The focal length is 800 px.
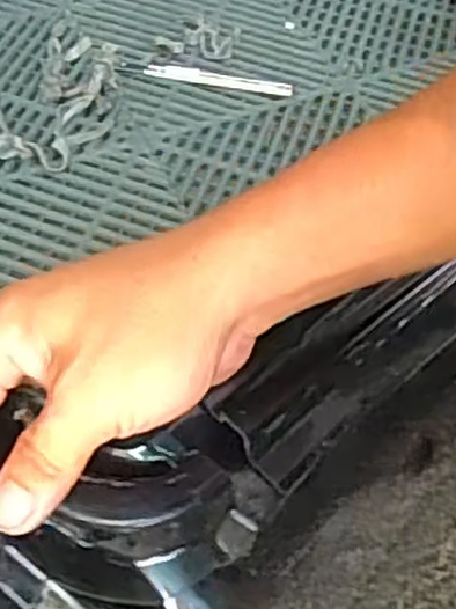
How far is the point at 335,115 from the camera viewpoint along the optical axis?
2.264 ft

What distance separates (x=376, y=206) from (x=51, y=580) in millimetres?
171

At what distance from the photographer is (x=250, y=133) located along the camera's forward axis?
669mm

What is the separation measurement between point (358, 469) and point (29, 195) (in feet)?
1.151

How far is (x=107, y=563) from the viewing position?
0.305 m

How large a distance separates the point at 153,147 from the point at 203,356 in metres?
0.403

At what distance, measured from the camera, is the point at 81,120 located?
643mm

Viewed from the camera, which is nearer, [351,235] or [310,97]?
[351,235]

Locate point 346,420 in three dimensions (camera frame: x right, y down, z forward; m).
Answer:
(0.048, 0.047, 0.349)

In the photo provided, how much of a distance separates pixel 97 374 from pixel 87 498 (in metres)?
0.061

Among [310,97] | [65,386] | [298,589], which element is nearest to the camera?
[65,386]

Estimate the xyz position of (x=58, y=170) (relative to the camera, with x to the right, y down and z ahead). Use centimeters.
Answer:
(-13.3, -10.5, 61.1)

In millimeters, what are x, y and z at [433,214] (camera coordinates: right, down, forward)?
(70, -31, 279)

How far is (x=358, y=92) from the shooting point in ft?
2.309

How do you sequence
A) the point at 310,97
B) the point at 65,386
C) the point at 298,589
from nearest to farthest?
the point at 65,386, the point at 298,589, the point at 310,97

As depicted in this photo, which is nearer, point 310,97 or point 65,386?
point 65,386

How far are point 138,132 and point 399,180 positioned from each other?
407 mm

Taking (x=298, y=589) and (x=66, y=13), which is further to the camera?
(x=66, y=13)

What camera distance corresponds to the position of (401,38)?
0.753 metres

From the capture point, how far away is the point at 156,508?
0.300m

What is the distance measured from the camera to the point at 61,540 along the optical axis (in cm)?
30.1

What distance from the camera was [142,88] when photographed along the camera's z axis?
2.203ft

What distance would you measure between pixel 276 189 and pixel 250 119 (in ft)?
1.370
